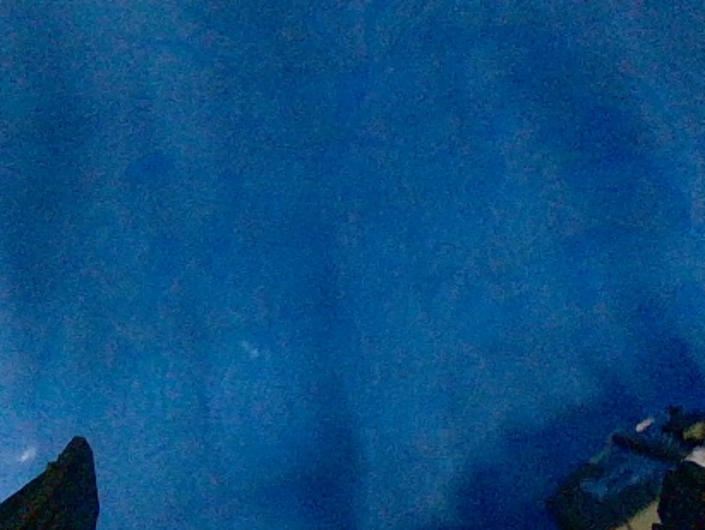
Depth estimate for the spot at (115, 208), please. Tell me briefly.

Approximately 0.206 metres.

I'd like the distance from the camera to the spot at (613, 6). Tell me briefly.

About 0.233 metres from the camera.

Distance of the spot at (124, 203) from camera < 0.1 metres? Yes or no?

No

